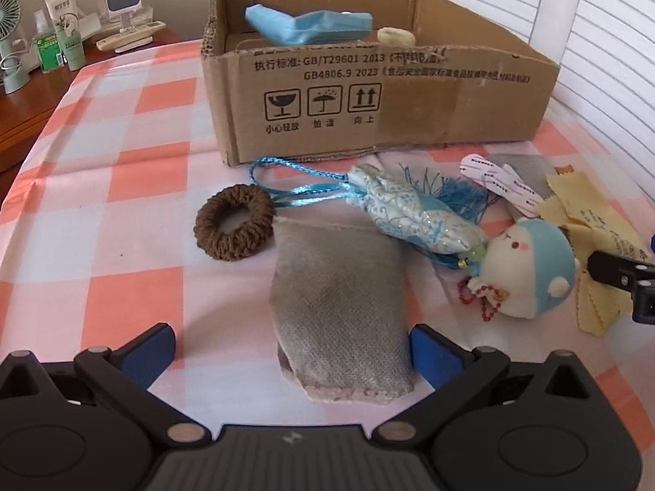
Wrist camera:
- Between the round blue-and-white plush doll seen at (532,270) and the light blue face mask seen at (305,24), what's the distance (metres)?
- I'd say 0.218 m.
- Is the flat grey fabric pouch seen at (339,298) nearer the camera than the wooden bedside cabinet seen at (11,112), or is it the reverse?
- It looks like the flat grey fabric pouch is nearer.
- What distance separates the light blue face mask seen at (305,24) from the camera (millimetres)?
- About 227 mm.
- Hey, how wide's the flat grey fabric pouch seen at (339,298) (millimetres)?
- About 59 mm, judging by the image.
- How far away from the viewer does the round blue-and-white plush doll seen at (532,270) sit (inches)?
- Approximately 5.0 in.
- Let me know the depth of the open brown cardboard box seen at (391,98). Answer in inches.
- That's 7.9 in.
